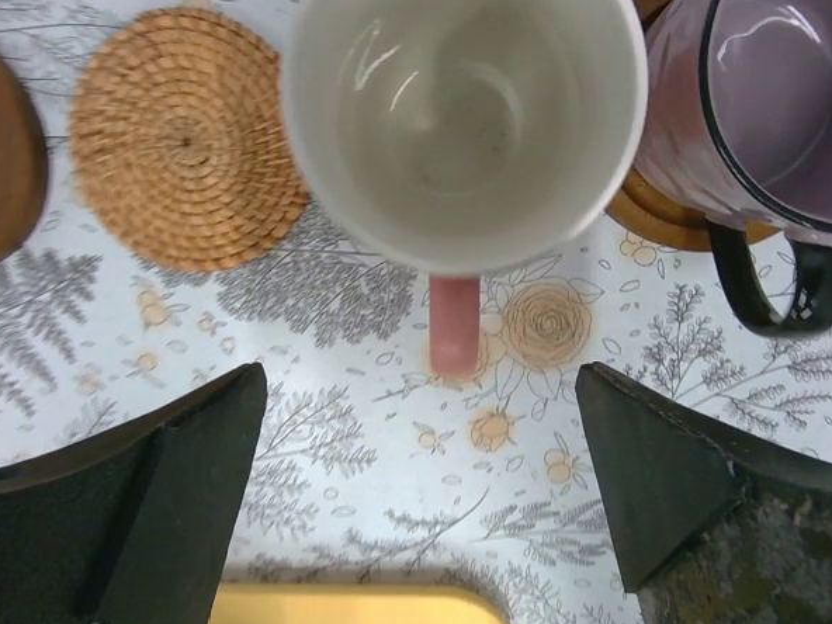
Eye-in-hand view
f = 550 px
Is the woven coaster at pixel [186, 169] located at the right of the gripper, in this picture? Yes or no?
No

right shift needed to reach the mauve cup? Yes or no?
Yes

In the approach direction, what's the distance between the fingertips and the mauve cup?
0.106 m

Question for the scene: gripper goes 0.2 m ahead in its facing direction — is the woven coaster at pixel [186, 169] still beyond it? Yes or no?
No

